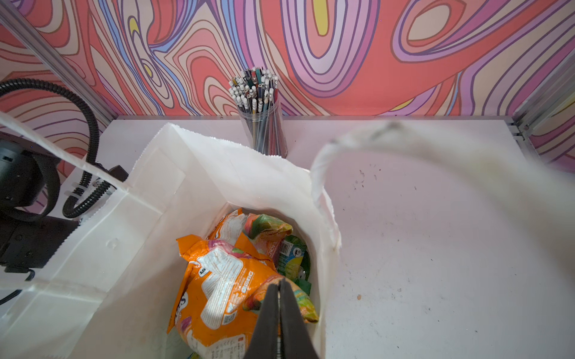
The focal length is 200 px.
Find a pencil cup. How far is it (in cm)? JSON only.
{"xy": [262, 125], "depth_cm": 39.2}
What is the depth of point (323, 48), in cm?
44.1
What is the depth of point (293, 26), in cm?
42.1
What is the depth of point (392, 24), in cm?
38.5
